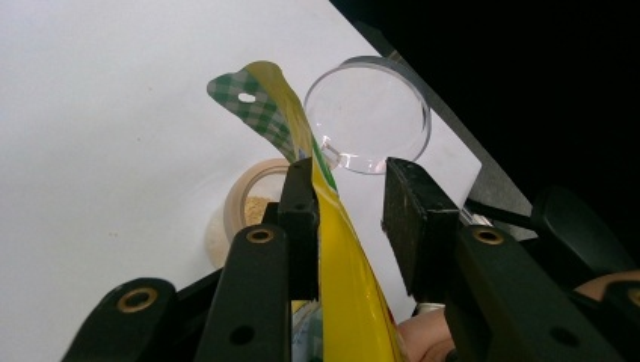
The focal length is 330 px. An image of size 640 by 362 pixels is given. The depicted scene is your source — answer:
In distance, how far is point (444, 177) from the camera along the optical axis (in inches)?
17.15

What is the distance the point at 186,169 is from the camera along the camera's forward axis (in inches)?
11.33

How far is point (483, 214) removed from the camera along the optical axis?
1367mm

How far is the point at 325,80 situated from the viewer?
19.1cm

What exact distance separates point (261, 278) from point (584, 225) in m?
0.445

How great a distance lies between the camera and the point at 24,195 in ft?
0.754

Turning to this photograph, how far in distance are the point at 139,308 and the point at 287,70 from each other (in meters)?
0.354

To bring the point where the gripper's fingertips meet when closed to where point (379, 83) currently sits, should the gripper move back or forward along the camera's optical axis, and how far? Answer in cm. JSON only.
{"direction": "forward", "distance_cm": 7.5}

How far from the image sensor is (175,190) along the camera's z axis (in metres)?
0.278

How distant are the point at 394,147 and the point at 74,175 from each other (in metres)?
0.238

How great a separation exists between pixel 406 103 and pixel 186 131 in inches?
8.06

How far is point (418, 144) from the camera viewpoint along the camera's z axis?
200mm

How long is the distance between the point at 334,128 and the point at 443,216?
153 millimetres

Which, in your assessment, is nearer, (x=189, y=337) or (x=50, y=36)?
(x=189, y=337)

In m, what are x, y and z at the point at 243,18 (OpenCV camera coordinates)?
(-0.087, -0.186, 0.373)

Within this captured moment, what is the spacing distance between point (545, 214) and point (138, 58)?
17.66 inches

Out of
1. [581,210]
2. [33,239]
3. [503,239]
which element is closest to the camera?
[503,239]

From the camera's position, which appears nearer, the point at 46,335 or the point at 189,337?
the point at 189,337

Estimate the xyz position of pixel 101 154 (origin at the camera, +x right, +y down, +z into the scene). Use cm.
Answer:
(-17.5, -2.1, 26.1)

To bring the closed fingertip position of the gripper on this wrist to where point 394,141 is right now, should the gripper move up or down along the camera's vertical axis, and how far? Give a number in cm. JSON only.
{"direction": "up", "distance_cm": 2.8}

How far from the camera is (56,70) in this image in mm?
266

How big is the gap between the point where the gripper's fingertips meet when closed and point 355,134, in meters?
0.117

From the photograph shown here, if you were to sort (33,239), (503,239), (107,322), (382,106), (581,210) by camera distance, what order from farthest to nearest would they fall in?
(581,210) → (33,239) → (382,106) → (503,239) → (107,322)

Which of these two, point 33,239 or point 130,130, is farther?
point 130,130

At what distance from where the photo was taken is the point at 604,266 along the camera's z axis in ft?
1.168

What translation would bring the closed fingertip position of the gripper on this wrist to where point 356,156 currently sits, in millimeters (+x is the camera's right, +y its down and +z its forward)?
(16, -19, 116)

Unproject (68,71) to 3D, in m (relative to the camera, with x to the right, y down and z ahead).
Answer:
(-0.209, -0.091, 0.270)
